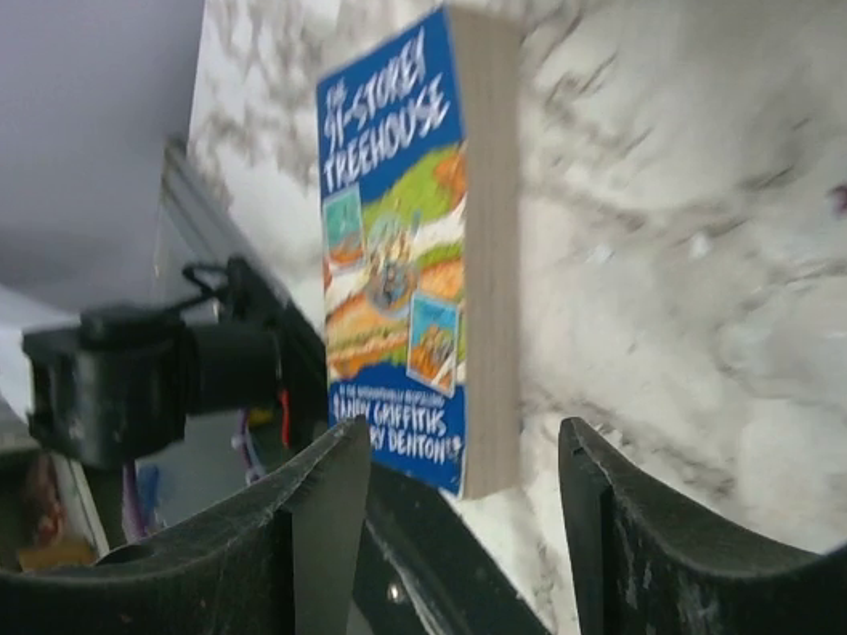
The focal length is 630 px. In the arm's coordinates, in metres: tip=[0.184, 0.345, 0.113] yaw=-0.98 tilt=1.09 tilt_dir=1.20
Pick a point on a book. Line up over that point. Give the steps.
Book: at (419, 157)
Spot straight below the gripper: (686, 393)
Offset right in the picture ≈ -0.106 m
Offset up in the picture ≈ 0.095 m
Picture right, in the arm's axes = (cos(yaw), sin(yaw)) = (cos(-0.98), sin(-0.98)) = (0.557, -0.830)
Picture up, in the arm's axes = (-sin(yaw), cos(yaw)) = (0.830, 0.557)
Move = offset right × picture right + offset up × picture up = -0.106 × (0.557, -0.830) + 0.095 × (0.830, 0.557) = (0.020, 0.141) m
New position = tip + move = (0.184, 0.345) + (0.020, 0.141) = (0.204, 0.486) m
Length of the move = √(0.020² + 0.141²) = 0.142 m
Lined up already (within 0.02 m)? 0.142 ≥ 0.02, so no
